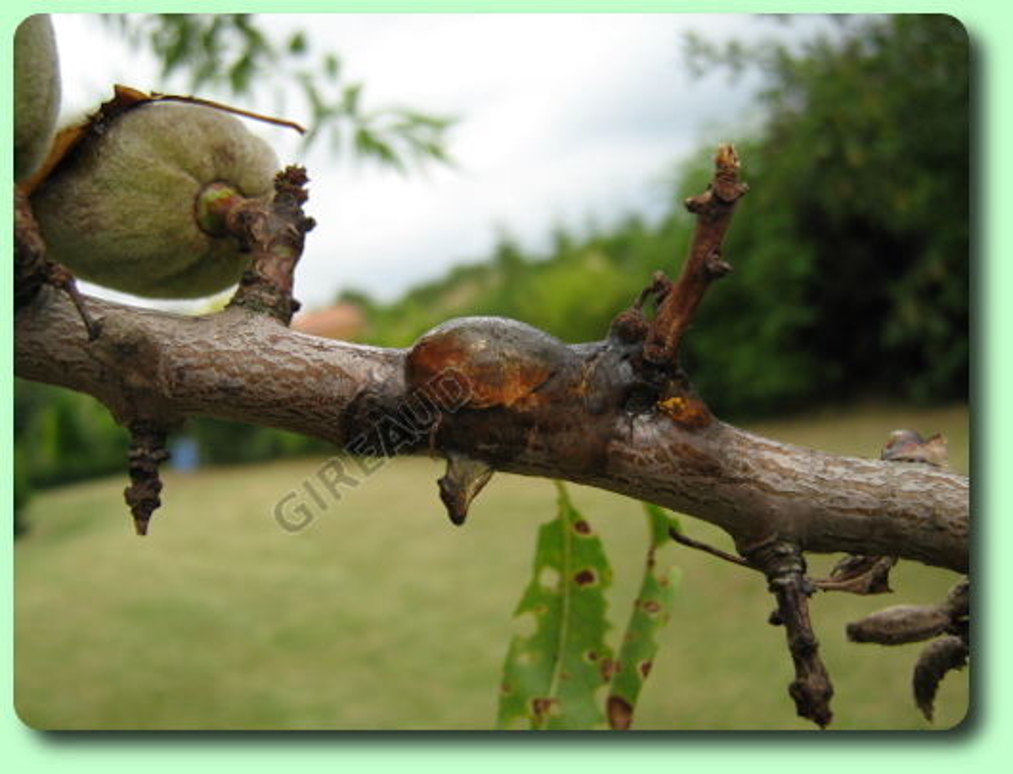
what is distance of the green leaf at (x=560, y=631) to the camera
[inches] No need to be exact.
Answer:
11 inches.
